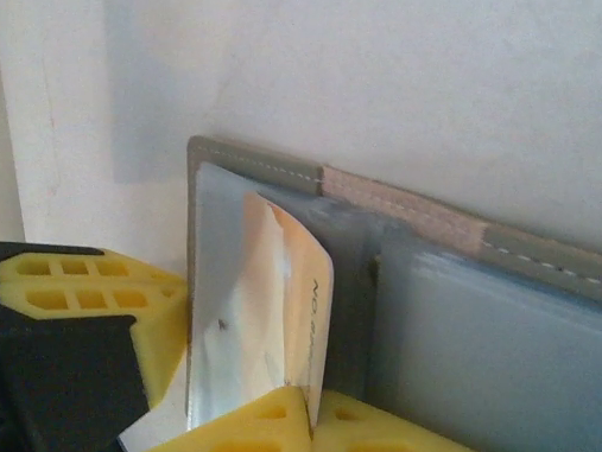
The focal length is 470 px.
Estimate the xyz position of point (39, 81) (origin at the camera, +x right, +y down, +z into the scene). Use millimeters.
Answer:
(-184, -102, 333)

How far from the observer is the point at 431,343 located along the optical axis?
80mm

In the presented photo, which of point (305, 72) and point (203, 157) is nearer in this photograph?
point (305, 72)

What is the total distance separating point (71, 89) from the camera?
26.7 cm

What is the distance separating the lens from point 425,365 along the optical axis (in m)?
0.08

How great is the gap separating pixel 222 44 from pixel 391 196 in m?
0.07

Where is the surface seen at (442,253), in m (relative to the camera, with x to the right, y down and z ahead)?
(0.024, 0.005, 0.079)

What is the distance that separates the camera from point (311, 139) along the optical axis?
0.11 metres

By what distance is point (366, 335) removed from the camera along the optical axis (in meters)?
0.09

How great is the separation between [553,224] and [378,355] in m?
0.04

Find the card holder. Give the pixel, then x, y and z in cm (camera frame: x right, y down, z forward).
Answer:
[500,319], at (3.1, 1.5, 7.1)

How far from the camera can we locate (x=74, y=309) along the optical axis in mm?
132

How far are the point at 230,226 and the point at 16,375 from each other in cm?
6.7

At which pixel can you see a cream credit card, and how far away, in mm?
[287,306], 102 mm

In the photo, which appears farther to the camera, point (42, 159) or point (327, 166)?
point (42, 159)

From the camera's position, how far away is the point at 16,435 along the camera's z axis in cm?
13.0

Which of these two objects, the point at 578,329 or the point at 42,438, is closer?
the point at 578,329

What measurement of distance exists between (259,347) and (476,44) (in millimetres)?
84

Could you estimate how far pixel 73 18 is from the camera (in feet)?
0.81
